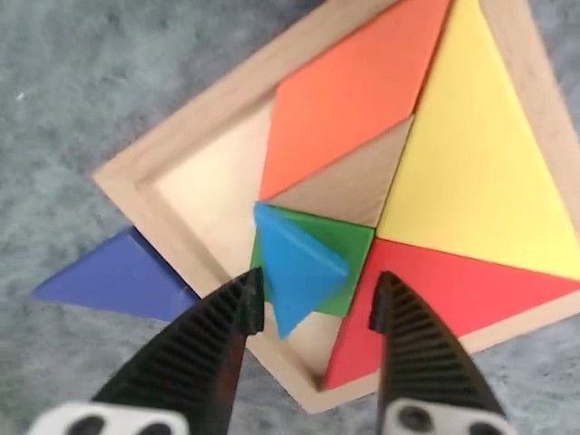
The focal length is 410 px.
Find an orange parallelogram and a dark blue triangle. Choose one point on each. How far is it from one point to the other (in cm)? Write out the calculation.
Orange parallelogram: pixel (349, 101), depth ≈ 10.9 cm
Dark blue triangle: pixel (119, 276), depth ≈ 14.6 cm
Difference across the image ≈ 9.2 cm
Depth difference = 14.6 − 10.9 = 3.7 cm
Distance = √(difference across the image² + depth difference²) = √(9.2² + 3.7²) = 9.9 cm
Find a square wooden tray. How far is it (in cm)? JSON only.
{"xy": [195, 112], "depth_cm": 11.7}
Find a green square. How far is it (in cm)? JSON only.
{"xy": [349, 246], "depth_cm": 12.7}
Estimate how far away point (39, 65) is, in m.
0.115
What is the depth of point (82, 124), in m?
0.123
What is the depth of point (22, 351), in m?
0.174
